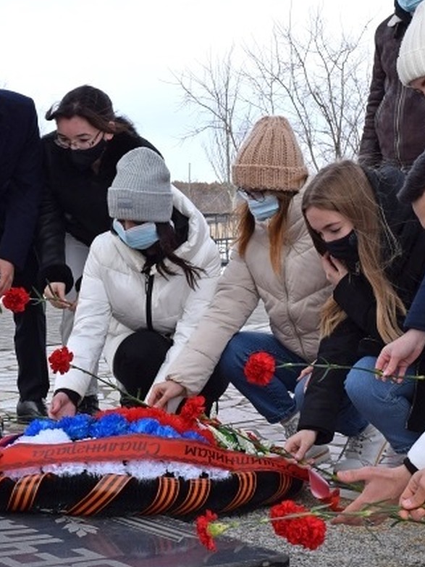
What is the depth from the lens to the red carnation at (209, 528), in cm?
282.2
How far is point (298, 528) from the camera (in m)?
2.680
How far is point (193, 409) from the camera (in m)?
4.137
